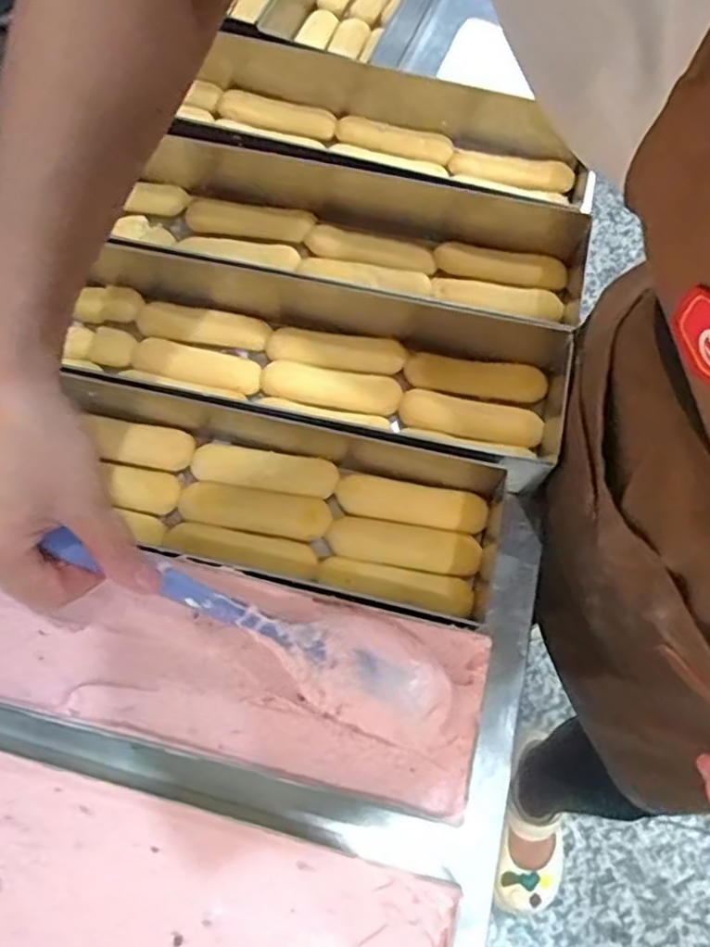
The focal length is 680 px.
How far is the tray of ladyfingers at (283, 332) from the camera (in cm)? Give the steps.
Opposite edges: (77, 300), (563, 402)
Actual span ≈ 35.6 cm
Span in pixels = sqrt((563 - 77)^2 + (402 - 300)^2) = 497 px
Depth = focal length * actual span / span in pixels = 680 * 35.6 / 497 = 48.7 cm
